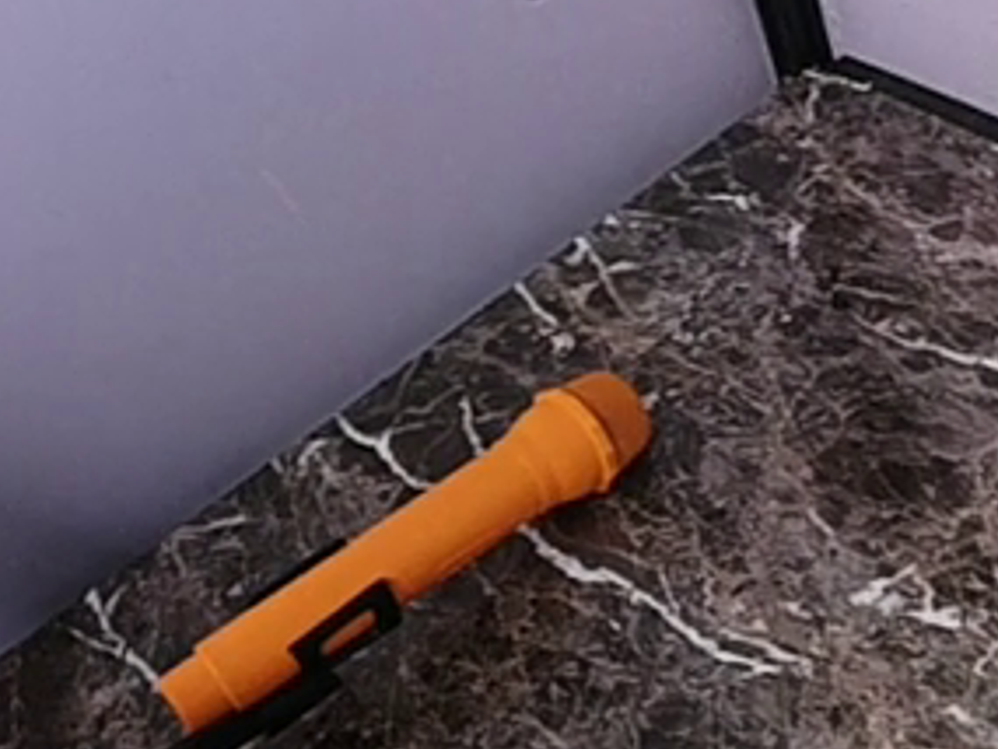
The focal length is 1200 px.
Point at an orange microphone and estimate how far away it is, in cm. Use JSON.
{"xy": [583, 435], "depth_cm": 49.1}
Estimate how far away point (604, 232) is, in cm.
64.9
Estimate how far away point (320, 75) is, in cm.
60.1
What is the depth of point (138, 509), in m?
0.661
